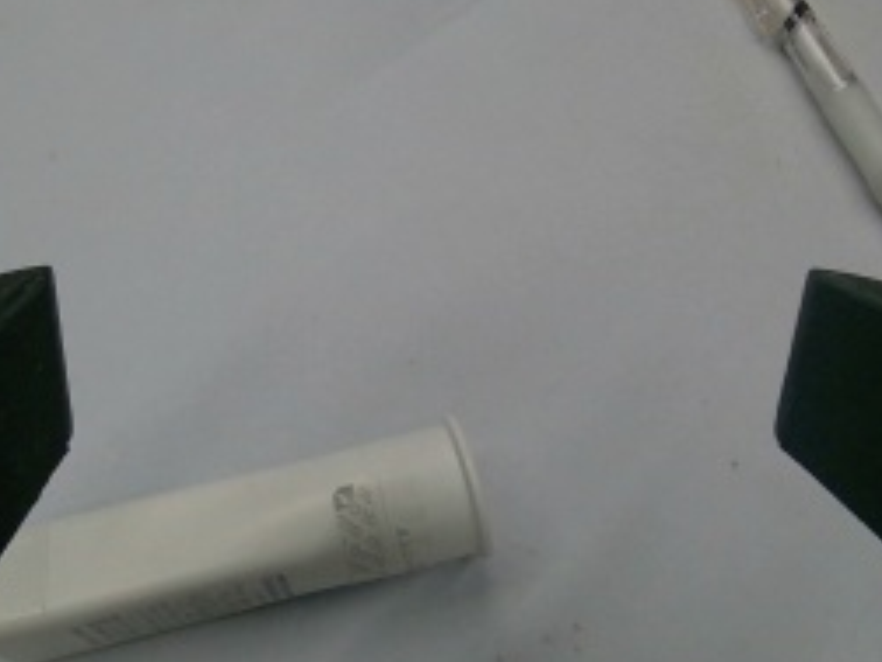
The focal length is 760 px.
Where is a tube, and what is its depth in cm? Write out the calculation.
Location: (239, 541)
Opposite edges: (208, 484), (240, 610)
Size in pixels = √((240 − 208)² + (610 − 484)²) = 130 px
True size ≈ 2.3 cm
Depth = focal length × true size ÷ size in pixels = 760 × 2.3 ÷ 130 = 13.4 cm
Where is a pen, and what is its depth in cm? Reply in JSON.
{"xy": [831, 85], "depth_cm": 21.7}
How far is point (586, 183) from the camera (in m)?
0.21
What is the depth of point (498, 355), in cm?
17.7
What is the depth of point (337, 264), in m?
0.20
